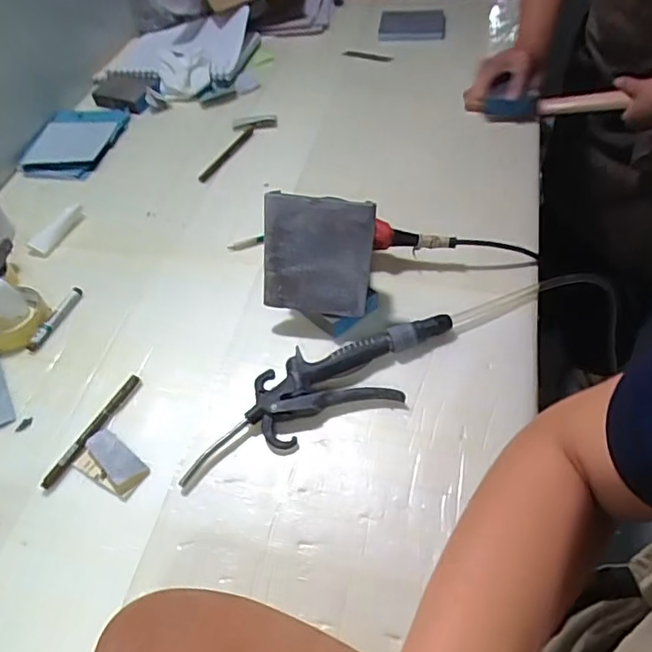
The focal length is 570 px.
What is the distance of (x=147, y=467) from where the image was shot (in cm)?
54.9

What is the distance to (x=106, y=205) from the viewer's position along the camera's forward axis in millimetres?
818

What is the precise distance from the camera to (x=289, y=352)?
0.613 metres

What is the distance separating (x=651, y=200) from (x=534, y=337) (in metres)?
0.471

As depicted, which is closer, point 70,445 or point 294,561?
point 294,561

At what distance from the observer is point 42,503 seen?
536mm

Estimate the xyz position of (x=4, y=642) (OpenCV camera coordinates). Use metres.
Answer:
(-0.262, 0.259, 0.464)

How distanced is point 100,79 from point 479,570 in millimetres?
1071

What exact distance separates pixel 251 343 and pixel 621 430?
43.0cm

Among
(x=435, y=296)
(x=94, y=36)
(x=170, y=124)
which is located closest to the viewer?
(x=435, y=296)

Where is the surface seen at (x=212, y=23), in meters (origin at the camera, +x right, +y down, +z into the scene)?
(-0.218, -0.582, 1.092)

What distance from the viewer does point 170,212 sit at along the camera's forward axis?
80.5 centimetres

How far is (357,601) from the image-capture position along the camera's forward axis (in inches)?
18.19

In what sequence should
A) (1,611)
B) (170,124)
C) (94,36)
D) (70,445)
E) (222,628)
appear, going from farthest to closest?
(94,36) → (170,124) → (70,445) → (1,611) → (222,628)

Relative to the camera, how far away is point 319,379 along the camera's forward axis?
1.906 feet

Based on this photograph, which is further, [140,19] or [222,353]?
[140,19]

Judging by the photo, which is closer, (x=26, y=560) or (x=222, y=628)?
(x=222, y=628)

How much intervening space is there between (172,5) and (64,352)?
0.798 meters

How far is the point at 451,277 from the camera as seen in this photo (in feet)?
2.191

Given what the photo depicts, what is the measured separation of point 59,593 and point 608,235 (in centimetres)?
90.3

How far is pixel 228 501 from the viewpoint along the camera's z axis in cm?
52.4

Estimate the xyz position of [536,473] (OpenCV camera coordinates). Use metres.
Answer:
(0.115, 0.081, 0.310)

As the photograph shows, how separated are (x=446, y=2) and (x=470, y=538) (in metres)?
0.845
